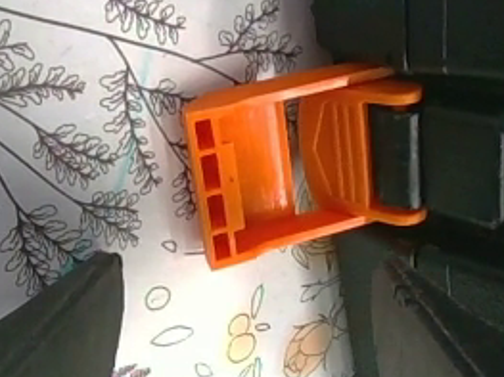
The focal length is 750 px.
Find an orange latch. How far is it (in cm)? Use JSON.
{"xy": [232, 125], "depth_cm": 15.7}
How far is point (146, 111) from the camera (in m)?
0.147
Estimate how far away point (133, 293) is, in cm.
15.5
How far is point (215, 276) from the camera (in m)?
0.170
